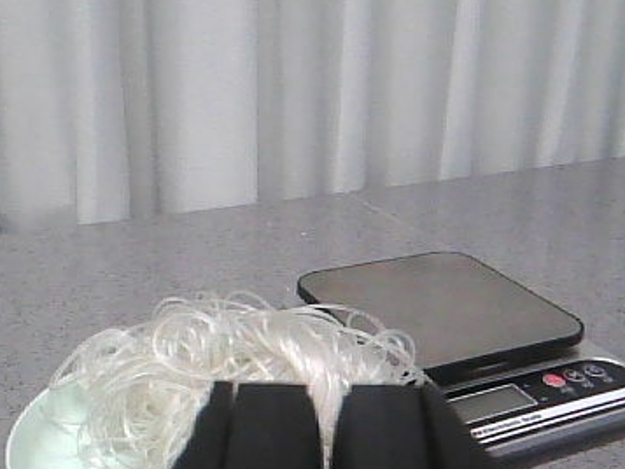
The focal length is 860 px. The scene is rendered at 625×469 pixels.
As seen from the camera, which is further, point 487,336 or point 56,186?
point 56,186

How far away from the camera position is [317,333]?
1.323 ft

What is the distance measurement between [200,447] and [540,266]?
24.47 inches

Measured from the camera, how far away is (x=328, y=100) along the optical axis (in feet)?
2.806

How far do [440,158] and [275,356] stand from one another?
58.2cm

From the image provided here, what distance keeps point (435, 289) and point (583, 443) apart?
5.48 inches

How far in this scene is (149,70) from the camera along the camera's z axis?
0.784 meters

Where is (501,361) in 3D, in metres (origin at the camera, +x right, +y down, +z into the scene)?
(0.105, 0.070, 0.474)

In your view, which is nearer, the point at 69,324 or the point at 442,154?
the point at 69,324

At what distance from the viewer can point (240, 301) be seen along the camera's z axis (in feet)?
2.007

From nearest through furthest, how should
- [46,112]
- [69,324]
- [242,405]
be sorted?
[242,405]
[69,324]
[46,112]

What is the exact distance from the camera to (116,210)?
2.549ft

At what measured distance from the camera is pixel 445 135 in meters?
0.926

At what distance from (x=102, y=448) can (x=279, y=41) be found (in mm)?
502

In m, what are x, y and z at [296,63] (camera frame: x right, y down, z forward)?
(-0.015, -0.166, 0.838)

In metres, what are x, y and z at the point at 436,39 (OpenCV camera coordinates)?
(0.129, -0.202, 0.889)

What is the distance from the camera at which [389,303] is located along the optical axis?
1.722ft

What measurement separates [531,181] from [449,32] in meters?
0.184

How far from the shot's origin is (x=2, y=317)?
1.903 ft

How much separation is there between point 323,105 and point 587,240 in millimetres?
288

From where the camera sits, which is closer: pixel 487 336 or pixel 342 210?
pixel 487 336

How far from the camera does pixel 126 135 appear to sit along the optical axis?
77.4 centimetres

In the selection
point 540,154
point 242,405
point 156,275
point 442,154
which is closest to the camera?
point 242,405
